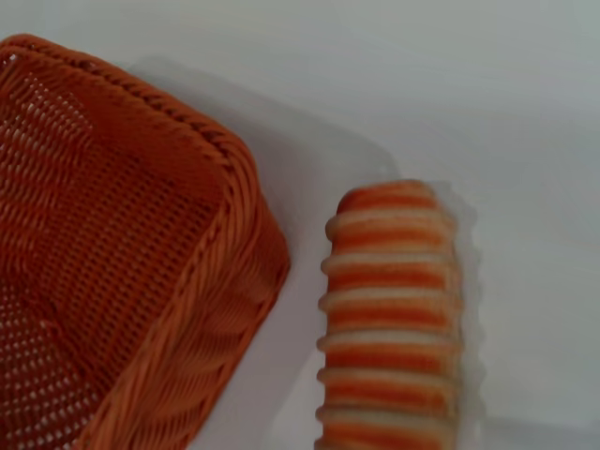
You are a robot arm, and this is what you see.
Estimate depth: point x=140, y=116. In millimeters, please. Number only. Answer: 303
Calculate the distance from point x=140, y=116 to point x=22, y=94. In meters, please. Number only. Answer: 0.145
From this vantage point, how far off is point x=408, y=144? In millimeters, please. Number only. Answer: 297
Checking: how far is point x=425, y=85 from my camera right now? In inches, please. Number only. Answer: 12.0
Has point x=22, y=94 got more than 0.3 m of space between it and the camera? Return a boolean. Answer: True
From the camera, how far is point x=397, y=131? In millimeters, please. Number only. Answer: 304
